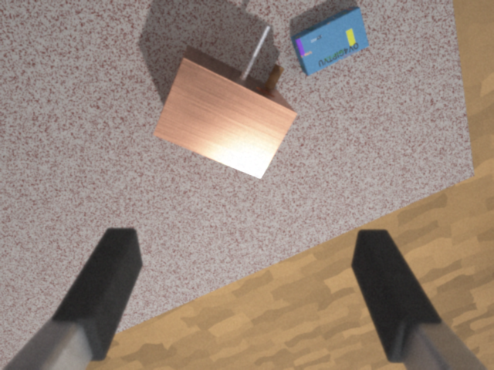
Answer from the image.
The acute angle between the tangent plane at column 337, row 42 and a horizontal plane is 0°.
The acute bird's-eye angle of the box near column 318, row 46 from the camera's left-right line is 25°.
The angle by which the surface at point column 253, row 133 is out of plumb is 90°.
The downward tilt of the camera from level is 60°.
